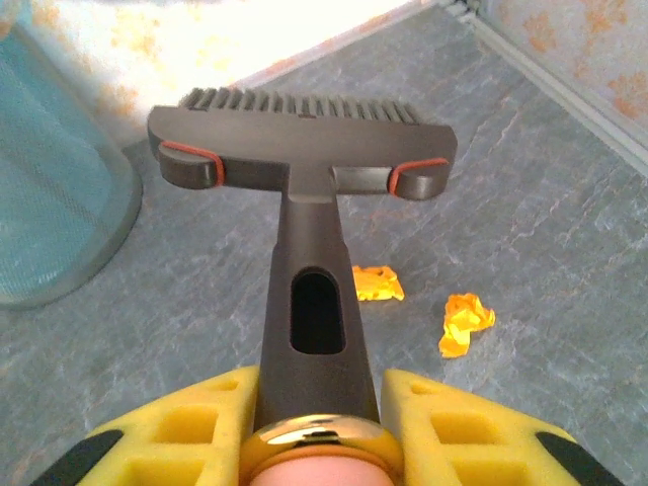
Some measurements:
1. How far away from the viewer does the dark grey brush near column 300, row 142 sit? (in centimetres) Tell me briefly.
It's about 16.9 cm away.
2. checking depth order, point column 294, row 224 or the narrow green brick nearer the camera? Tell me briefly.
This photo doesn't show any narrow green brick.
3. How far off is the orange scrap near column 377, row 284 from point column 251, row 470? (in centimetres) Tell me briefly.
Looks like 24.1 cm.
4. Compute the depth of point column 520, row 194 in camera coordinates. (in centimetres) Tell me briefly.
Close to 33.5 cm.
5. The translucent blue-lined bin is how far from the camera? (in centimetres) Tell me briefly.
The translucent blue-lined bin sits about 34.0 cm away.
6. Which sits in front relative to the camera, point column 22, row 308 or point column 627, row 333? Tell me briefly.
Point column 627, row 333 is the nearer one.
